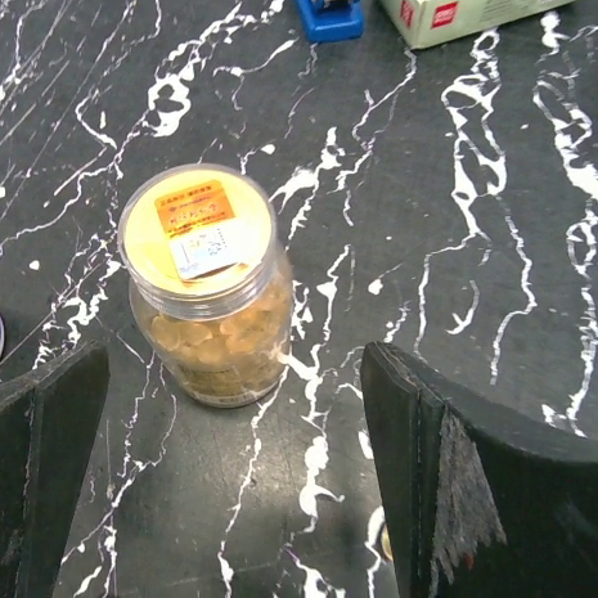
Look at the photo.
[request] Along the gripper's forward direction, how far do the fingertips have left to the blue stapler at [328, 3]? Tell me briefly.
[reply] Close to 20.7 cm.
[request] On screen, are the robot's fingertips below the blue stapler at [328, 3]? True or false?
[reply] True.
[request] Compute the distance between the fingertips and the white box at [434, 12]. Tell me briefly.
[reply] The fingertips are 21.7 cm from the white box at [434, 12].
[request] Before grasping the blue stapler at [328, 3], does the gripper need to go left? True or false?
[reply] False.
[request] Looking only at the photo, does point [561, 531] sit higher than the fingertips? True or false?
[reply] False.
